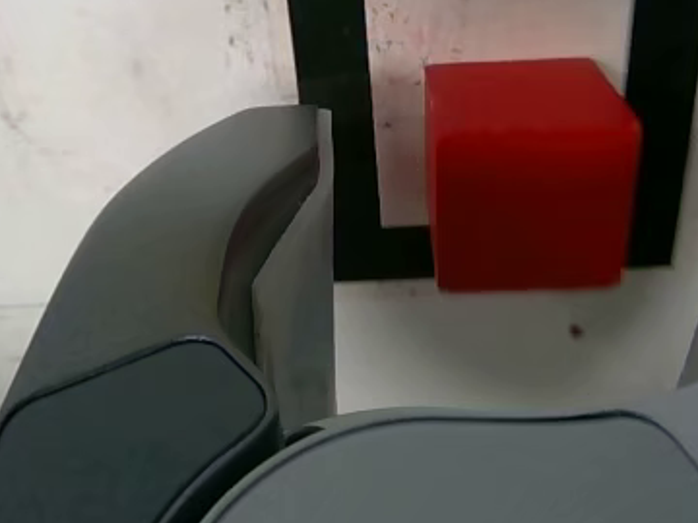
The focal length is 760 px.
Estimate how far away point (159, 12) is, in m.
0.185
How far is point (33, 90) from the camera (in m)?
0.198
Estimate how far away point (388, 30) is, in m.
0.183
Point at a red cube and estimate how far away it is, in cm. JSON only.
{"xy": [532, 140], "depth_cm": 15.0}
